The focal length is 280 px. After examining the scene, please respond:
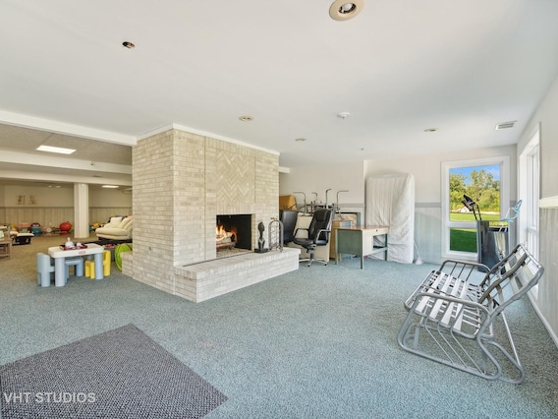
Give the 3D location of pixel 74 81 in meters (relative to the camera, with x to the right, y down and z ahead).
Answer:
(-1.91, -1.19, 2.54)

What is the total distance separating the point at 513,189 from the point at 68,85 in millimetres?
6892

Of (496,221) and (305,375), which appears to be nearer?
(305,375)

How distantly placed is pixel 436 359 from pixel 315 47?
2.56 meters

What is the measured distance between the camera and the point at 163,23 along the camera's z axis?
1775 mm

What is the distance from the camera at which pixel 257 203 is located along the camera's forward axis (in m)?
5.38

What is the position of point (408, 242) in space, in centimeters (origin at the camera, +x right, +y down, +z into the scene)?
(275, 71, 608)

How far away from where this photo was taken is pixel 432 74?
8.22 ft

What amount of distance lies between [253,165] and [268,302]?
271cm

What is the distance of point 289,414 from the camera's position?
1.65 m

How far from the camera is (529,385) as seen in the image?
199 cm

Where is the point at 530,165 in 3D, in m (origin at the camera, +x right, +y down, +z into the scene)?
(4.13, -0.72, 4.76)

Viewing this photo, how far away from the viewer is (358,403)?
1752 millimetres

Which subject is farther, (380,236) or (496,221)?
(380,236)

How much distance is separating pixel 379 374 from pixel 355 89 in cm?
252

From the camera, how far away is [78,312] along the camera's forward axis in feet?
10.3

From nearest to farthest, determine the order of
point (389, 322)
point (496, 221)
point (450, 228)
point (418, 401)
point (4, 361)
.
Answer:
point (418, 401) < point (4, 361) < point (389, 322) < point (496, 221) < point (450, 228)

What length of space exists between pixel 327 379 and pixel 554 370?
1.73 m

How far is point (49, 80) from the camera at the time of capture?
2.51 meters

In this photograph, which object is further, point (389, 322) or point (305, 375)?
point (389, 322)

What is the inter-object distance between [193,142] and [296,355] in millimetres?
3243

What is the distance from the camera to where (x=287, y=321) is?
9.73 feet

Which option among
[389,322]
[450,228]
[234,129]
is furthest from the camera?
[450,228]
